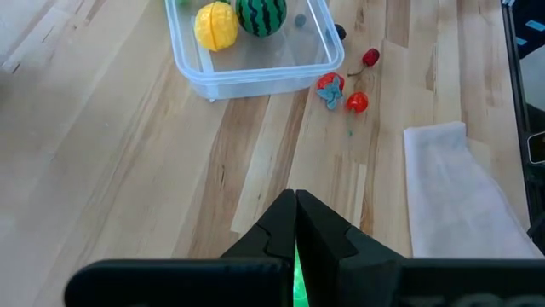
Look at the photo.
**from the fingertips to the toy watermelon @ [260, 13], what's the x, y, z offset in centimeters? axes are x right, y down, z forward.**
-2.6, -17.3, 18.8

